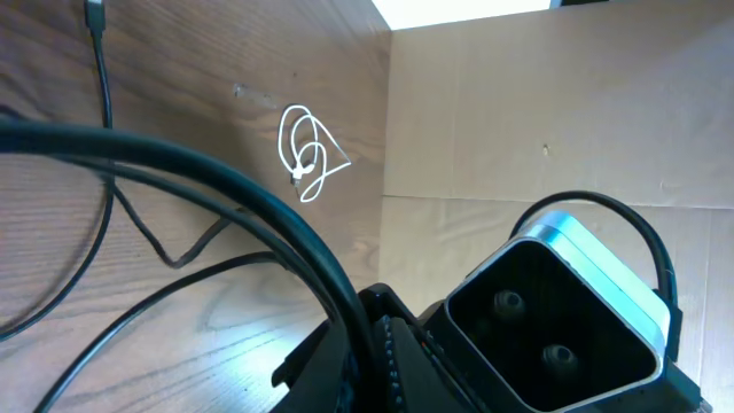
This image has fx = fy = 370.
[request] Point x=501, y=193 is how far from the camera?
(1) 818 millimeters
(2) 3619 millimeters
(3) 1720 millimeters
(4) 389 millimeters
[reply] 1
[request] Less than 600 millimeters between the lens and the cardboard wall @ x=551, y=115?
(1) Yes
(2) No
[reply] 2
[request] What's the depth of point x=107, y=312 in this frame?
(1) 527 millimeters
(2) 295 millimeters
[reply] 2
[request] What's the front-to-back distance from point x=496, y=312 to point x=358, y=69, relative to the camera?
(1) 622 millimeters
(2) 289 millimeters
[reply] 1
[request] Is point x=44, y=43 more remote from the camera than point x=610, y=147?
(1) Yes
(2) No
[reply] 2
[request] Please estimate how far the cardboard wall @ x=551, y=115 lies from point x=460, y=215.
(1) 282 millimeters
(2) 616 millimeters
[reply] 1
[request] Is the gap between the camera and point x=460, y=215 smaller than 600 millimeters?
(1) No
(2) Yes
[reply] 1
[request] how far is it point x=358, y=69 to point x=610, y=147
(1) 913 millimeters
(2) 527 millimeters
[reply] 2
